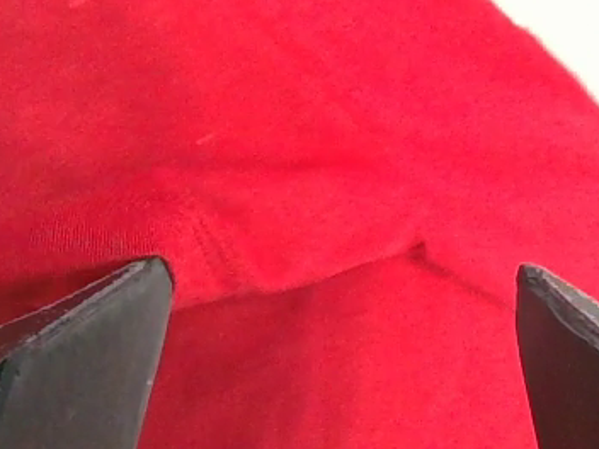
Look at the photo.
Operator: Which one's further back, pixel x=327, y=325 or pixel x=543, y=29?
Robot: pixel x=543, y=29
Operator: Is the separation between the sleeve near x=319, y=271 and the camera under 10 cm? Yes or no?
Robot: no
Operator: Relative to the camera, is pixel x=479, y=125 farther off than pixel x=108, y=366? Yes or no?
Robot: yes
